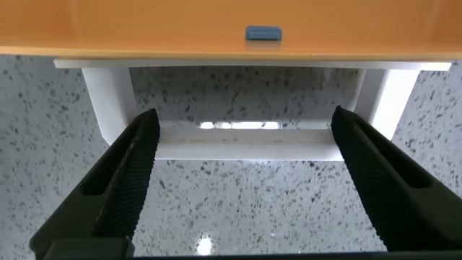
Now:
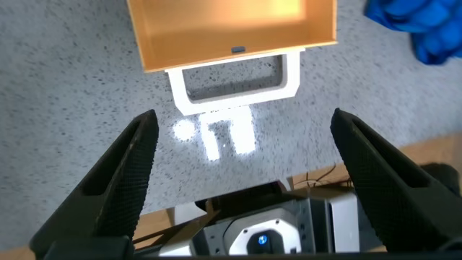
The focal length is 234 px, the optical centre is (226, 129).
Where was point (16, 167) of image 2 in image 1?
out of view
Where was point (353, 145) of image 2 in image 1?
on the gripper
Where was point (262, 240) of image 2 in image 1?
out of view
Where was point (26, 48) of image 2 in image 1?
out of view
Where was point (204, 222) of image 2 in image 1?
out of view
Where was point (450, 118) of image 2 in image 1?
out of view
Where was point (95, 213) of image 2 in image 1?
on the gripper
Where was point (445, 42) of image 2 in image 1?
out of view
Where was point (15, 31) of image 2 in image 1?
out of view
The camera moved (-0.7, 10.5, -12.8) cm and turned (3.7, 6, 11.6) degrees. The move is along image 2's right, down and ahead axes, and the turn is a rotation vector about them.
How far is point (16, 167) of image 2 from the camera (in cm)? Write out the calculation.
Match in image 1: out of view, so can't triangulate
Depth by eye ≈ 28.0 cm
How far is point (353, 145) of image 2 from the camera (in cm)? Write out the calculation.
Match in image 1: it moves with the camera, so can't triangulate
Depth by eye ≈ 9.7 cm
